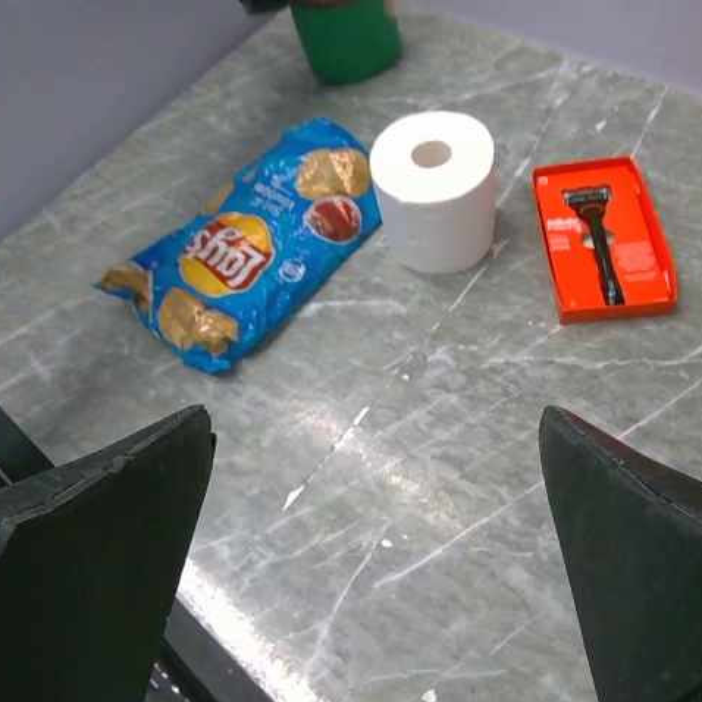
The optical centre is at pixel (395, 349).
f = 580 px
Q: vector from the fingertips to the white paper-towel roll, camera axes (x right, y down, z forward), in cm?
A: (4.0, -18.8, 36.1)
